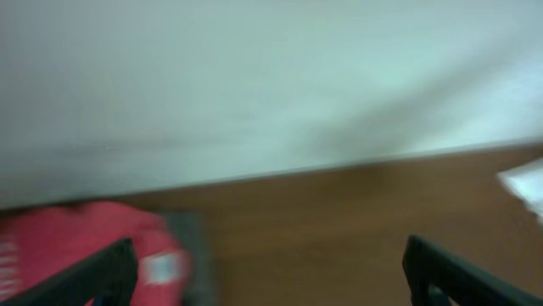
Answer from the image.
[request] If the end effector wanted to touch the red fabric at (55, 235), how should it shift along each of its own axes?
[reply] Left: 27.8 centimeters, down: 17.5 centimeters and forward: 19.6 centimeters.
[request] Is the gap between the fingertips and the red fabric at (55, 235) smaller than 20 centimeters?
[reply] No.
